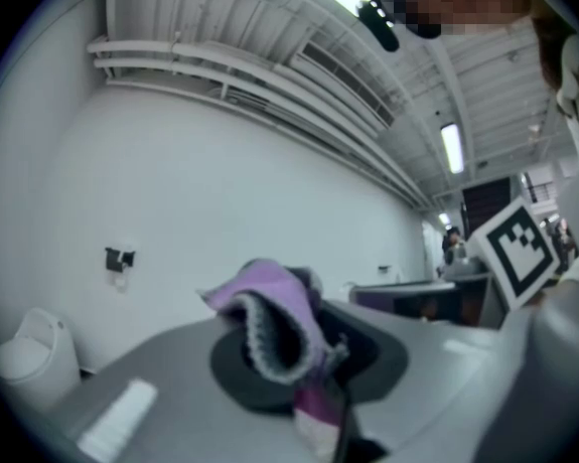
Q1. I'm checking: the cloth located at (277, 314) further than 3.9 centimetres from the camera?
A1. yes

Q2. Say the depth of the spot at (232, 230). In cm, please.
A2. Roughly 111.6 centimetres from the viewpoint.

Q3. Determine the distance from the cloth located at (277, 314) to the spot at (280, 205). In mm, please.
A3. It comes to 1297 millimetres.

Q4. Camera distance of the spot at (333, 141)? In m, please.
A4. Estimated at 1.644 metres.

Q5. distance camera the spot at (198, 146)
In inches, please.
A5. Looks like 41.7 inches.

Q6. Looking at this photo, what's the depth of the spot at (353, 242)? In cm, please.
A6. It's 175.5 centimetres away.

